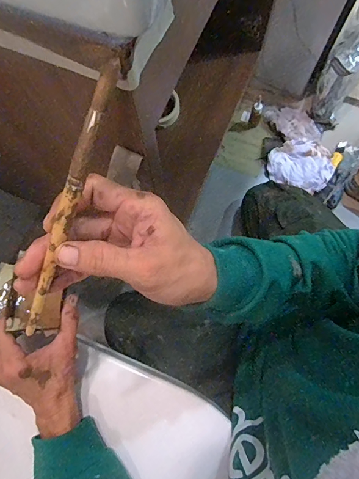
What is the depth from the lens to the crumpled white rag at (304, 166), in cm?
98.3
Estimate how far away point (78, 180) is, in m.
0.224
